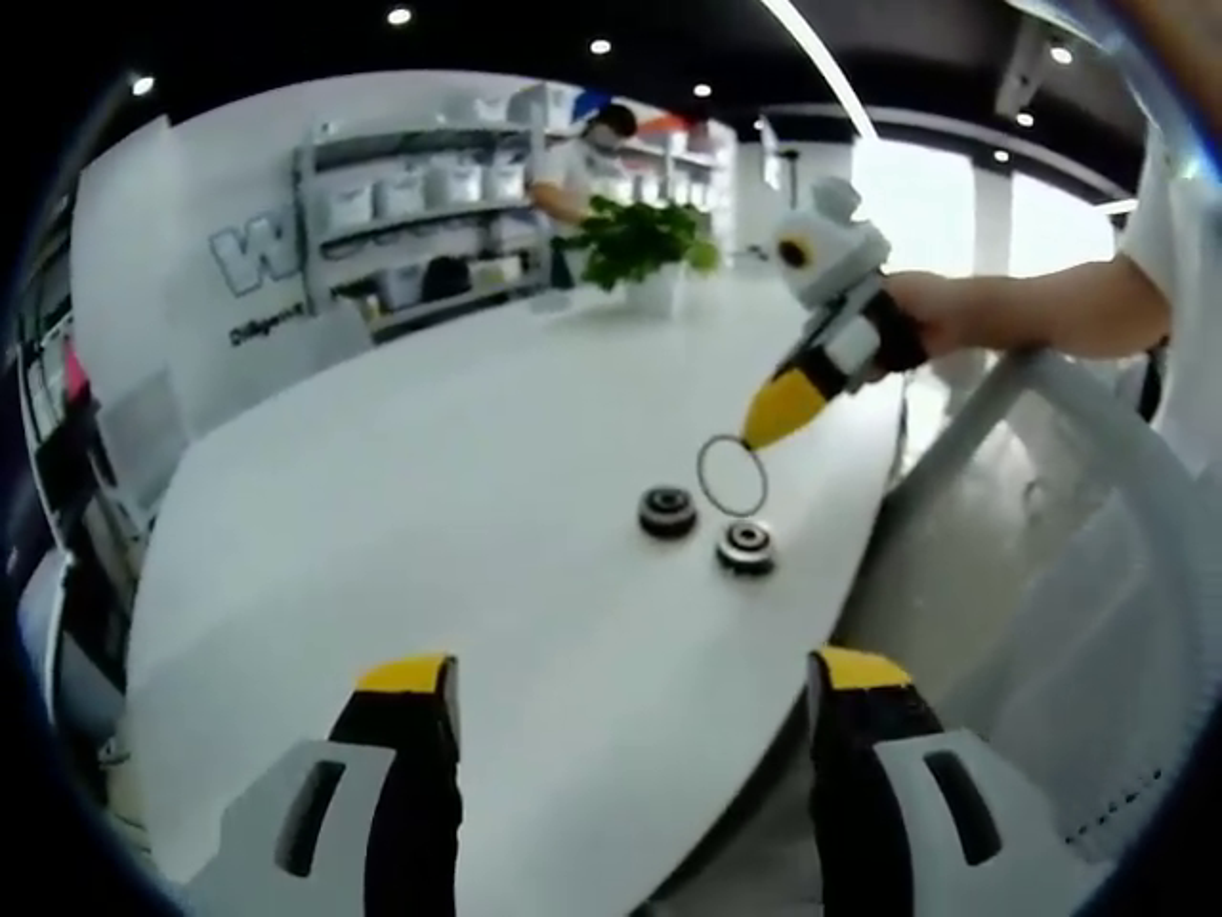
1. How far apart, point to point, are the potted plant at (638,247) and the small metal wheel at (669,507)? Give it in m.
0.715 metres
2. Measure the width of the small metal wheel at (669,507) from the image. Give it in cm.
4.1 centimetres
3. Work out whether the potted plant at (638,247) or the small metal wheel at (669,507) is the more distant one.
the potted plant
